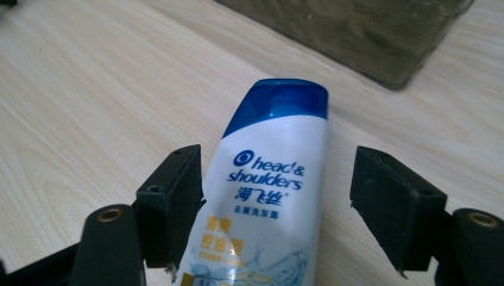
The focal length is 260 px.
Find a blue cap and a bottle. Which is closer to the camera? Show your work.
Blue cap: pixel (278, 98), depth ~ 13.0 cm
Bottle: pixel (251, 248), depth ~ 9.8 cm
Compare the depths: 9.8 < 13.0
Closer: bottle
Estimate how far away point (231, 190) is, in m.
0.111
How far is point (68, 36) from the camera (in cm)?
21.9
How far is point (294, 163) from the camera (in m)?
0.112
